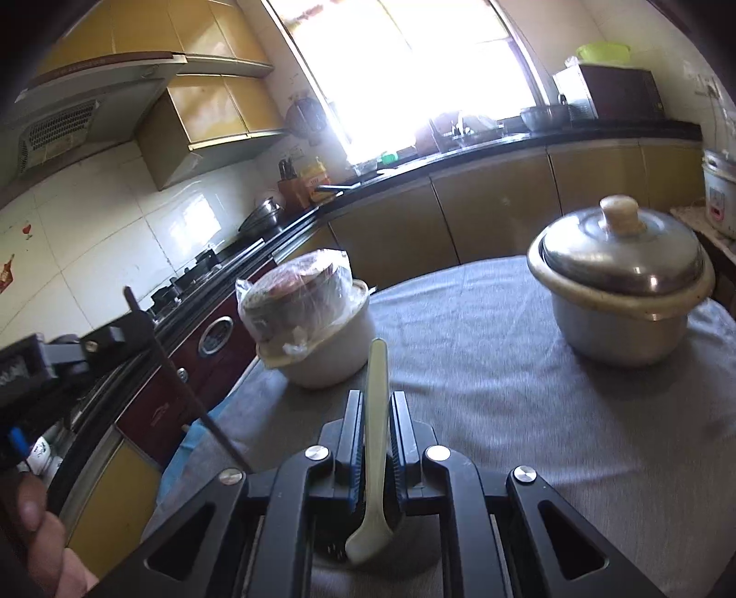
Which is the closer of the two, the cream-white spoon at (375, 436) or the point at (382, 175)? cream-white spoon at (375, 436)
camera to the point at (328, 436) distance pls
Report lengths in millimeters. 93
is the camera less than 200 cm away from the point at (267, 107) yes
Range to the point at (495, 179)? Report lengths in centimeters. 78.2
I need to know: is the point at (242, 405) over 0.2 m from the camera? yes
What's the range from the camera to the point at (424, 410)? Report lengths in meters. 0.287
